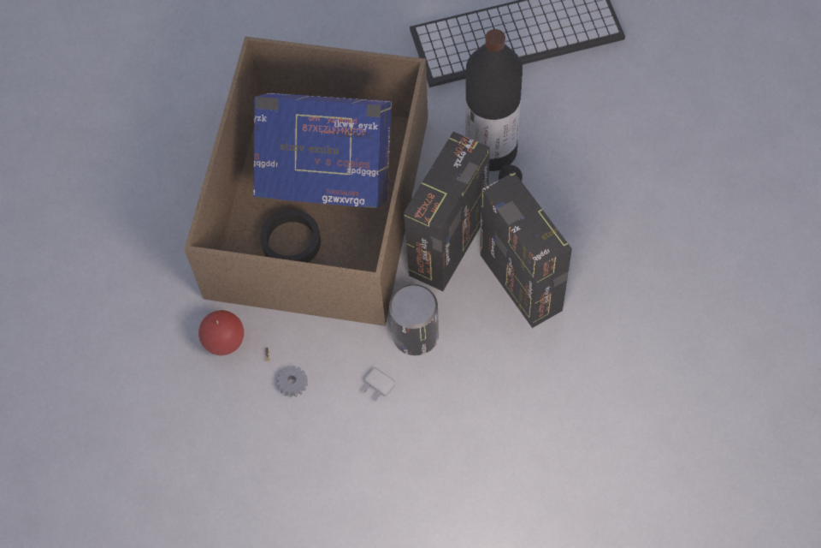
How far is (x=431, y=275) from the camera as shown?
85.39 inches

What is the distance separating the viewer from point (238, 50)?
2433mm

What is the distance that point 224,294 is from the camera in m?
2.18

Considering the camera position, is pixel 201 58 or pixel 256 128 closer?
pixel 256 128

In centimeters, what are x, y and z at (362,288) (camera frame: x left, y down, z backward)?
(7.3, 2.3, -207.0)

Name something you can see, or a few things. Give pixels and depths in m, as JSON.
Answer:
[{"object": "keyboard", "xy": [522, 29], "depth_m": 2.412}, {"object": "charger", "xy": [378, 383], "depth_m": 2.112}]

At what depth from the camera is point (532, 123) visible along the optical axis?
2.34 meters

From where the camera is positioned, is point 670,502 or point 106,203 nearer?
point 670,502

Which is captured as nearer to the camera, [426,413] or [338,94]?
[426,413]

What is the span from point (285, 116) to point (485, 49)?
32.9cm

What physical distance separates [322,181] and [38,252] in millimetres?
505

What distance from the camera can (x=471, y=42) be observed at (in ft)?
7.88

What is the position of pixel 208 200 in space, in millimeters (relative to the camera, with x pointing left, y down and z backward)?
(315, -114, -2127)

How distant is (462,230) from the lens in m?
2.14

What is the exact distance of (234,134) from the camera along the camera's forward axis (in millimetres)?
2232

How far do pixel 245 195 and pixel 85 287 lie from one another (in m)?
0.30

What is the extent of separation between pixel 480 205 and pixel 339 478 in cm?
48.5

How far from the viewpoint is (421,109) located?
223.8cm
